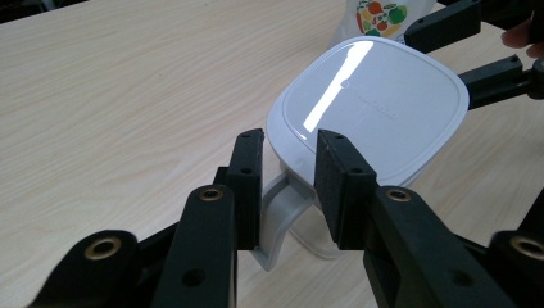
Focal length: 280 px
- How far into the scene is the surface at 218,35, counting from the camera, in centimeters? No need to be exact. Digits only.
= 39
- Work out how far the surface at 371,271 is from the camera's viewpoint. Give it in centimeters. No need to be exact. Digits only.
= 8
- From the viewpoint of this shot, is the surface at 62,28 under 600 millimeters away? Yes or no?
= Yes.
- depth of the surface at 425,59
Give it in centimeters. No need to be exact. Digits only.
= 15
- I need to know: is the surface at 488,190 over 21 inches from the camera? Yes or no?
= No.
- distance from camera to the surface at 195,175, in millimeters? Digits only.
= 252
